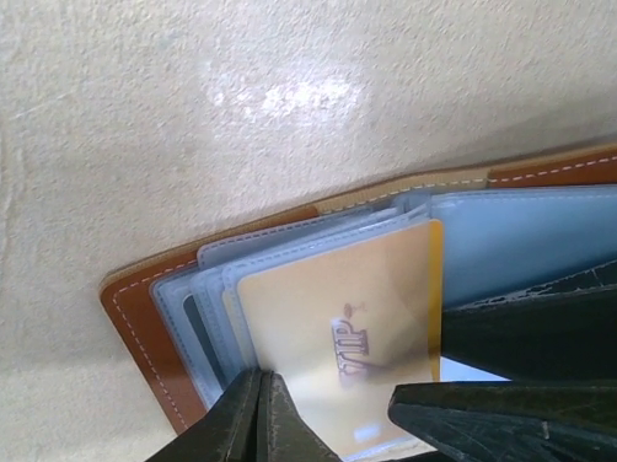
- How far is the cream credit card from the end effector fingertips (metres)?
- 0.032 m
